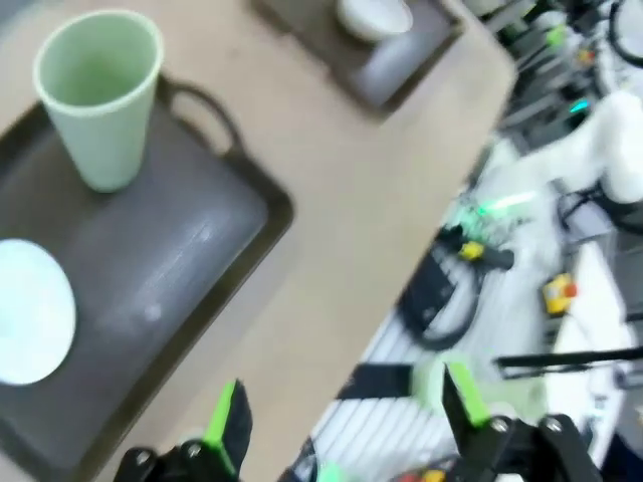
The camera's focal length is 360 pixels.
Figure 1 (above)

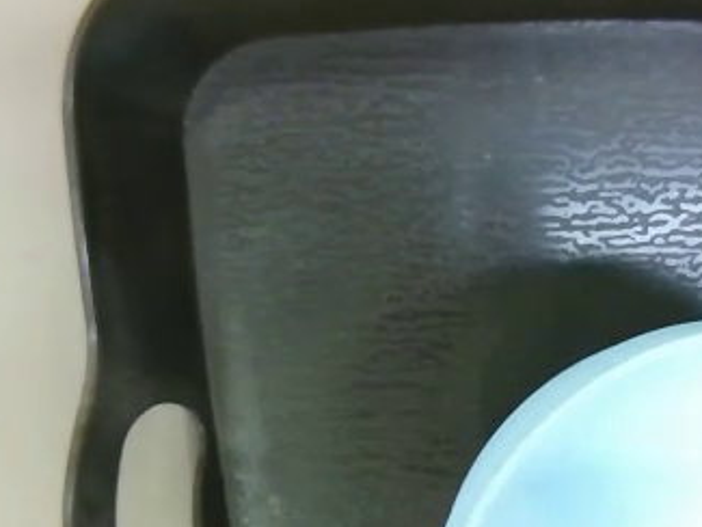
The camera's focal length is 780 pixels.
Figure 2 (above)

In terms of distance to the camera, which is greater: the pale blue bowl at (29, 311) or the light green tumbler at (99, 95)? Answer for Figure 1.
I'd go with the light green tumbler.

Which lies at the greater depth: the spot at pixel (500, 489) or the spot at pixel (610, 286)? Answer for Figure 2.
The spot at pixel (610, 286) is the more distant one.

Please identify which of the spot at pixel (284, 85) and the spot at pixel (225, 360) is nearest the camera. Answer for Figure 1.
The spot at pixel (225, 360) is nearer.

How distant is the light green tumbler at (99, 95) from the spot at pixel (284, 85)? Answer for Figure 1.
About 26.1 centimetres, straight-line.

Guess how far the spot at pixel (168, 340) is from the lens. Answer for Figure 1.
Somewhere near 31.1 centimetres.

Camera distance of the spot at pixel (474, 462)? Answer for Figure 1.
The spot at pixel (474, 462) sits about 7.6 centimetres away.

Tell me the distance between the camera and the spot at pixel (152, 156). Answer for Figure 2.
Somewhere near 17.3 centimetres.

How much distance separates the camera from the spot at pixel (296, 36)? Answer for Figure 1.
Estimated at 48.1 centimetres.

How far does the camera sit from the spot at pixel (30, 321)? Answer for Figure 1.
It's 21.3 centimetres away.

